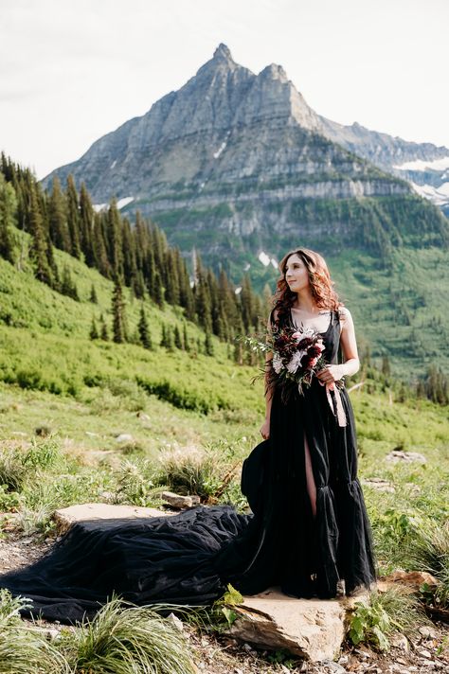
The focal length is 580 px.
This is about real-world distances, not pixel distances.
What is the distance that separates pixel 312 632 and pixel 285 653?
0.74 ft

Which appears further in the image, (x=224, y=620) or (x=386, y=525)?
(x=386, y=525)

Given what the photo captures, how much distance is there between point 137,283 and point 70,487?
56.3 meters

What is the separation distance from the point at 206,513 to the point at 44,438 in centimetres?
617

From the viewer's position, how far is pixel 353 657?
13.3ft

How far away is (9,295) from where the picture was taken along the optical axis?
34.1 meters

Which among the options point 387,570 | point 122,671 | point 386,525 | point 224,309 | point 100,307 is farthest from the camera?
point 224,309

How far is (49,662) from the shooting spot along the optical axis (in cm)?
317

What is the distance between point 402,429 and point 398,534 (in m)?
28.3

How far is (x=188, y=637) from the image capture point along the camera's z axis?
13.1ft

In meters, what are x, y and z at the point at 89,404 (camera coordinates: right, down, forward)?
(-4.71, 2.37, 20.28)

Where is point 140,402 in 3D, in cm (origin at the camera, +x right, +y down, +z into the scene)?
(-316, 248, 2188)

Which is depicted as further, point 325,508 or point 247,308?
point 247,308

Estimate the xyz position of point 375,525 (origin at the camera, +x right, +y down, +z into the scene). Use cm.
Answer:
(159, 199, 610)

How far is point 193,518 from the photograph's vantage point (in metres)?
5.62

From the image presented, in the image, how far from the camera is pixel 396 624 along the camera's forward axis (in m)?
4.24

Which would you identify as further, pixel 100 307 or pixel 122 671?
pixel 100 307

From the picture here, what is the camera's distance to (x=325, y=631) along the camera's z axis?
4.01 metres

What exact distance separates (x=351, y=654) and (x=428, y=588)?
1.02 meters

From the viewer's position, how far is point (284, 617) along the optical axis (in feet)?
13.3

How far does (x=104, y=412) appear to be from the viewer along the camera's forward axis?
62.4 feet

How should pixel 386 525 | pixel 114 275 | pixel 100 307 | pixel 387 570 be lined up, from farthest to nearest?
pixel 114 275 > pixel 100 307 > pixel 386 525 > pixel 387 570

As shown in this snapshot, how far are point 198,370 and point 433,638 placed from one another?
3000cm
